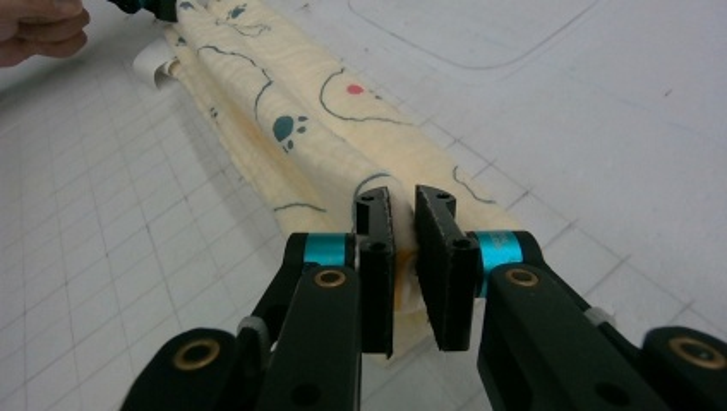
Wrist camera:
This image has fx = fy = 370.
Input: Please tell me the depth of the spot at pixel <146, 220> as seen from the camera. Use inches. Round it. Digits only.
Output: 8
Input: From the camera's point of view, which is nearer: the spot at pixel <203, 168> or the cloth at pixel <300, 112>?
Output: cloth at pixel <300, 112>
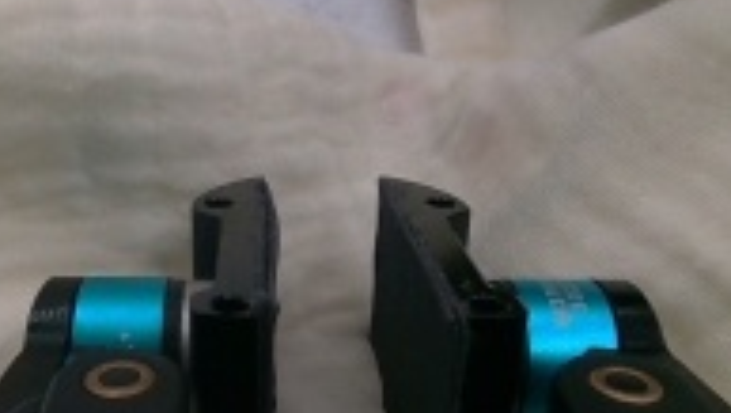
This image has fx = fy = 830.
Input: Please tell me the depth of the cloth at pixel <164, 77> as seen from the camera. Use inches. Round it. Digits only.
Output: 4
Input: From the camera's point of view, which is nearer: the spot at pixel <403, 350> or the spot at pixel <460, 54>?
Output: spot at pixel <403, 350>
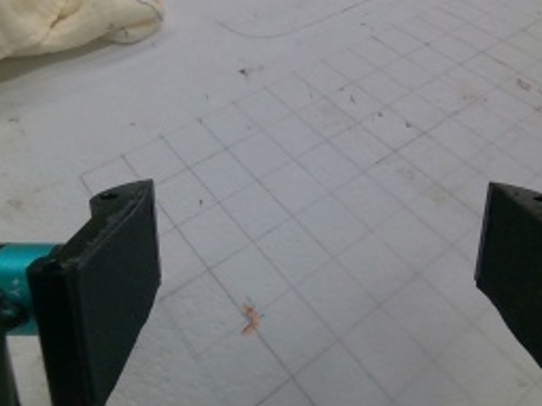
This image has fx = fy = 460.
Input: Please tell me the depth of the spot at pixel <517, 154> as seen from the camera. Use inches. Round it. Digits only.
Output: 8
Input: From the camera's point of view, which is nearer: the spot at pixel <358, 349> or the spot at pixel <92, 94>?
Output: spot at pixel <358, 349>
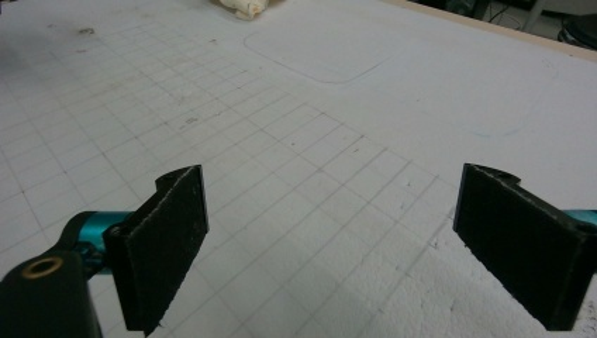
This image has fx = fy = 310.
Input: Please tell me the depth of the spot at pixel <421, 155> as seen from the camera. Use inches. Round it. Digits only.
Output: 8
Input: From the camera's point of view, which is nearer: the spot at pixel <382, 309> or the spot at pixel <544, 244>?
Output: spot at pixel <544, 244>
